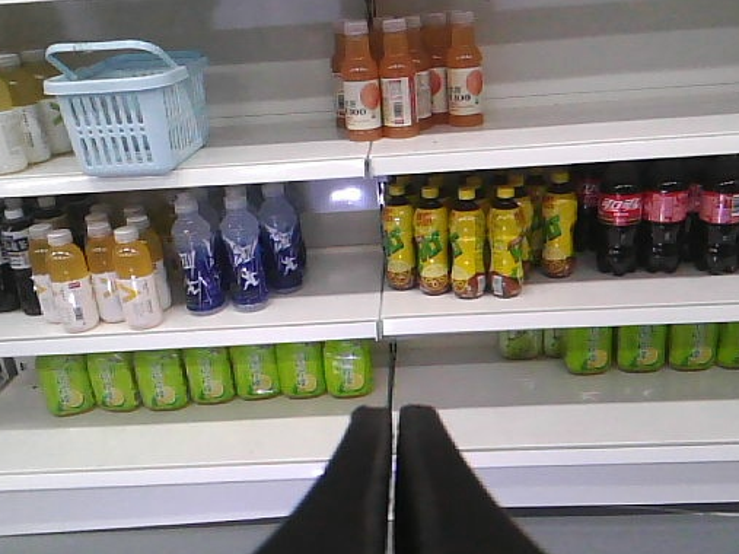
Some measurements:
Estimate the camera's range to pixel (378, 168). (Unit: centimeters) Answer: 116.8
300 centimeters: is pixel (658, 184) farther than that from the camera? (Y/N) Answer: N
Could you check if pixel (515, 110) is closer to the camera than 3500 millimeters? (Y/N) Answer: Y
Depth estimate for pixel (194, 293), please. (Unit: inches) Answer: 53.0
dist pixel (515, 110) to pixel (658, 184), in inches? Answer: 12.2
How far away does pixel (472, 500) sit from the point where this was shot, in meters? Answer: 0.086
